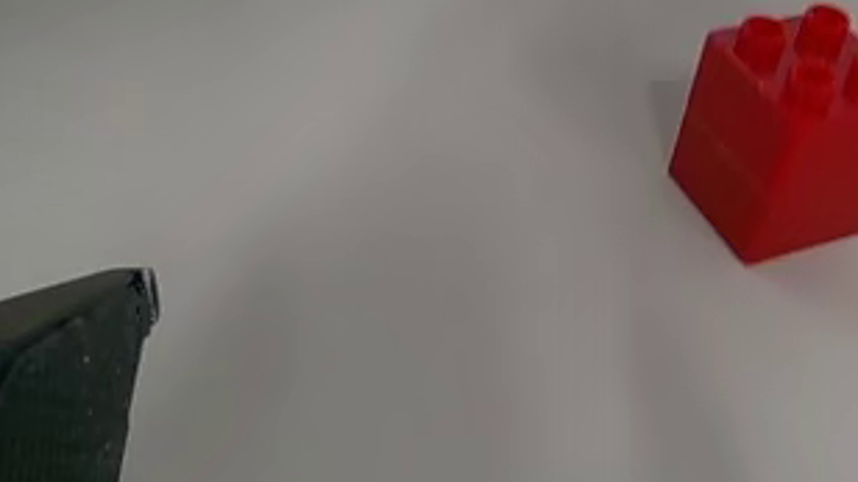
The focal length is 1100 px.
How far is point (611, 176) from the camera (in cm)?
23.7
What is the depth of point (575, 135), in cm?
24.6
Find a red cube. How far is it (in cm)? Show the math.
Position in the image: (800, 110)
Opposite edges: (732, 245), (840, 13)
Span in the image = sqrt((840 - 732)^2 + (245 - 13)^2) = 256 px
Actual span ≈ 5.0 cm
Depth = focal length * actual span / span in the image = 1100 * 5.0 / 256 = 21.5 cm
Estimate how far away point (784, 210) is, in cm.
21.0
